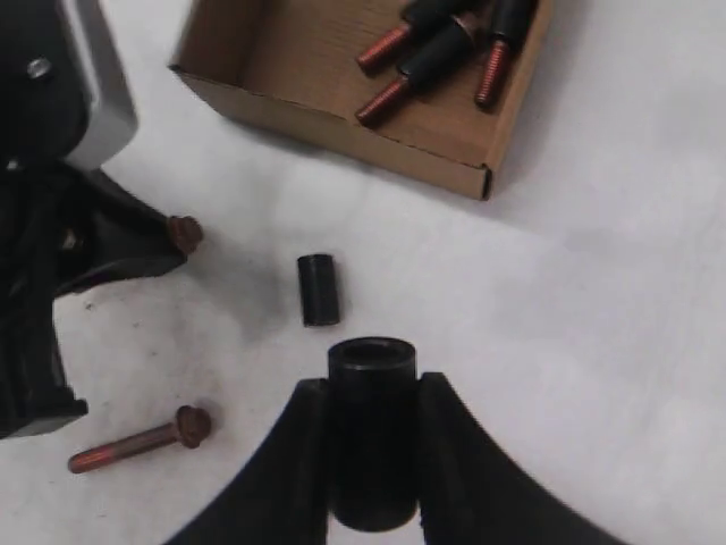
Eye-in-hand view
In three-dimensional space, how far apart are the loose sleeve at [318, 290] and the spot at [543, 153]? Reply in plain English.
Looks like 4.9 inches.

Is it the case that the spot at [579, 404] is closer to the camera than the spot at [58, 277]?
No

camera to the loose sleeve at [318, 290] distance pls
Reply in plain English.
Approximately 10.2 inches.

Tell me the distance from the camera to the spot at [572, 94]. Reply in plain English.
10.6 inches or so.

